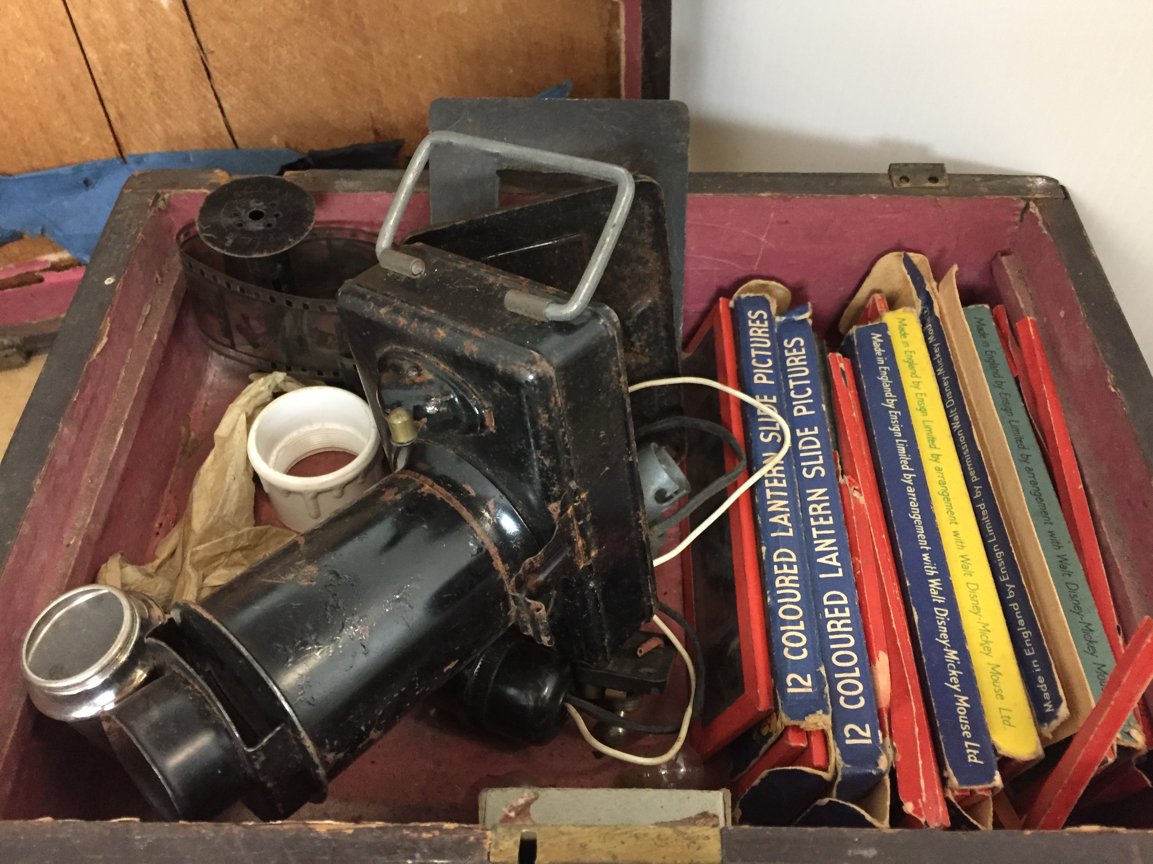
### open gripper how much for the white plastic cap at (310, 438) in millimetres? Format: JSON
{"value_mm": 54}

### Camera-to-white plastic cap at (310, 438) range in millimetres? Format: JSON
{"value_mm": 449}

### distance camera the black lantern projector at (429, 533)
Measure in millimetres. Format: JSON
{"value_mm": 319}

